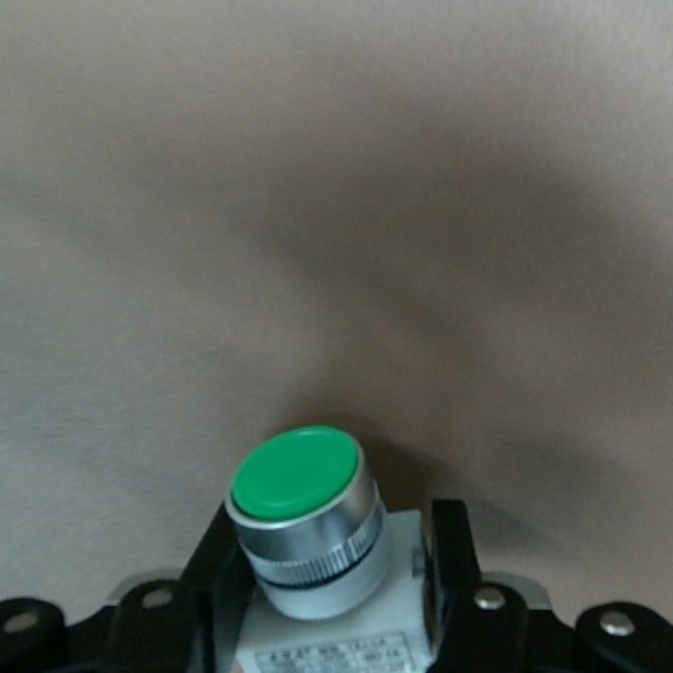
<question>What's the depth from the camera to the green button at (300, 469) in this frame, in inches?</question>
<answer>Looking through the camera, the green button at (300, 469) is about 5.5 inches away.</answer>
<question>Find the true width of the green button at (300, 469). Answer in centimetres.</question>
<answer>A gripper closing on the green button at (300, 469) needs an opening of about 2.5 centimetres.</answer>
